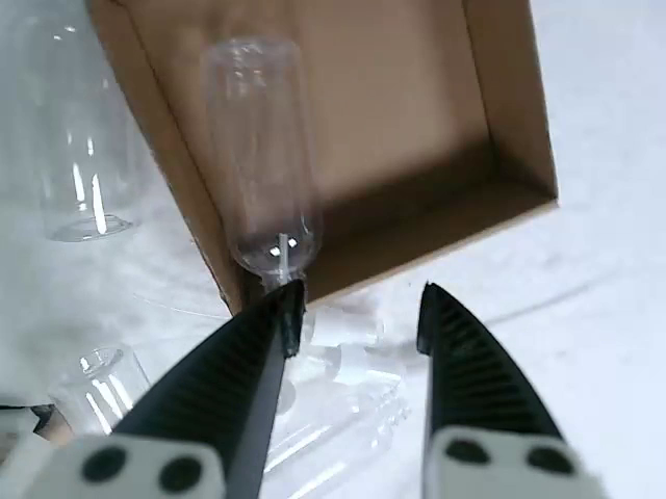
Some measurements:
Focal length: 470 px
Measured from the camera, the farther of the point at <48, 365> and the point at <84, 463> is the point at <48, 365>.
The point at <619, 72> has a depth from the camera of 268 mm.
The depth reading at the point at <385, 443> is 299 mm.
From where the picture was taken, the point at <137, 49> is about 203 mm away.
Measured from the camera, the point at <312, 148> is 241 mm away.
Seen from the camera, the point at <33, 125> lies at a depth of 217 mm.
